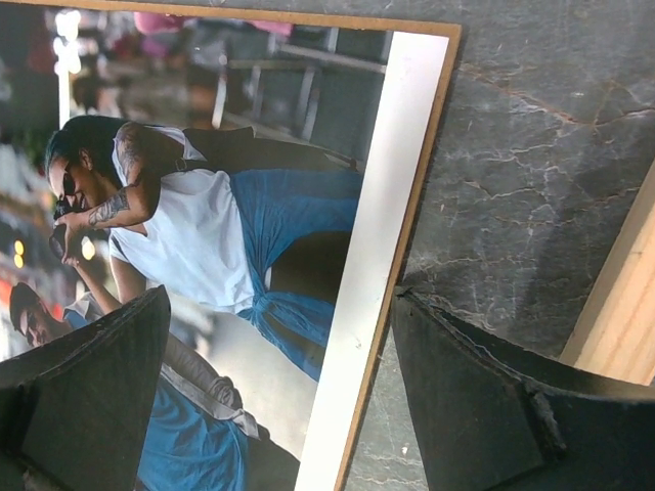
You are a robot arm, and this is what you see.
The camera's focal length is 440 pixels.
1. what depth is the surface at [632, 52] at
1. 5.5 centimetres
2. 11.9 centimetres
2
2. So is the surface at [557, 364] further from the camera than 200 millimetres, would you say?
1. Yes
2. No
2
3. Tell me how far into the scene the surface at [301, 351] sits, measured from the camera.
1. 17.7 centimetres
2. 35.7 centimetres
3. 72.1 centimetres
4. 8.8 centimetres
1
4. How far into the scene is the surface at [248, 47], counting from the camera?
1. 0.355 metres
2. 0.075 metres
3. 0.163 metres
3
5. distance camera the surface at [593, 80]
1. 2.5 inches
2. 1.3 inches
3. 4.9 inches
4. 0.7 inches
3
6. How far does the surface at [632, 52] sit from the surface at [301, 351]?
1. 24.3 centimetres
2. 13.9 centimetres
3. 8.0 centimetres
2
